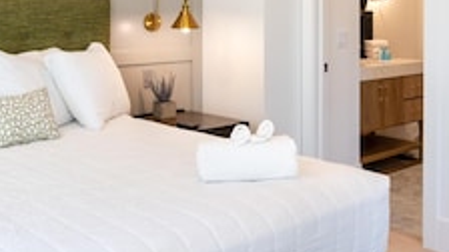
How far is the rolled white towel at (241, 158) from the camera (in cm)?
235.7
